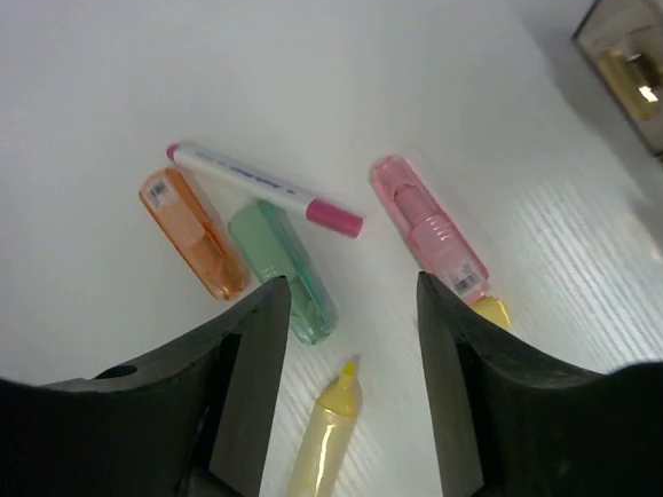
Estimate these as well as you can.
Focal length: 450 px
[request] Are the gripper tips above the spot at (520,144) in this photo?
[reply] No.
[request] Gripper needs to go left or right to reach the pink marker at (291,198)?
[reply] Left, that's it.
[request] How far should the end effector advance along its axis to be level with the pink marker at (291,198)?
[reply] About 91 millimeters.
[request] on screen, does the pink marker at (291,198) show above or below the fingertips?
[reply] The pink marker at (291,198) appears above the fingertips in the picture.
